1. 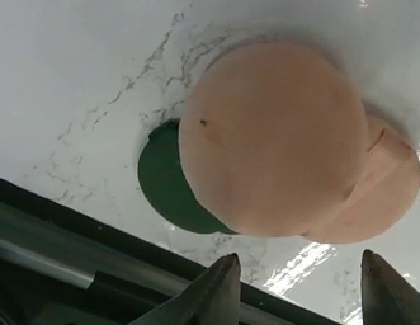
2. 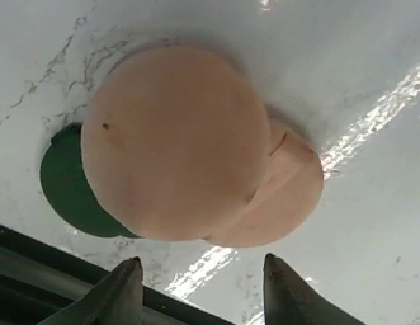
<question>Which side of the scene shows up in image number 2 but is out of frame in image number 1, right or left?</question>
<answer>right</answer>
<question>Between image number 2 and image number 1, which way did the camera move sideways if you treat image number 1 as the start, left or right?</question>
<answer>right</answer>
